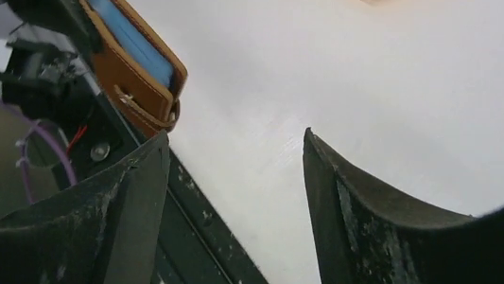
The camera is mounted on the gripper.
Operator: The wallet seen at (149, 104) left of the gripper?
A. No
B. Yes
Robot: B
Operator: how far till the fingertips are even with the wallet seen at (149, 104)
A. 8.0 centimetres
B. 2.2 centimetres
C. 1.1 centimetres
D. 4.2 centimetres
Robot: D
